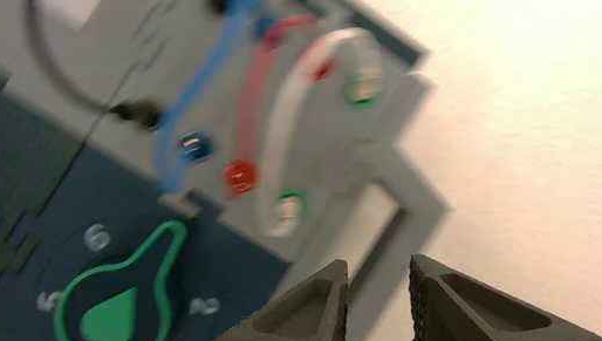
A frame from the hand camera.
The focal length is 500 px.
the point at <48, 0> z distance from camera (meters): 0.208
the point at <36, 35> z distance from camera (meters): 0.208
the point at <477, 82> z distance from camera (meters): 0.301
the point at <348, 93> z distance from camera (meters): 0.212
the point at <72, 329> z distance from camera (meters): 0.193
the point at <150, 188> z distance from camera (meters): 0.212
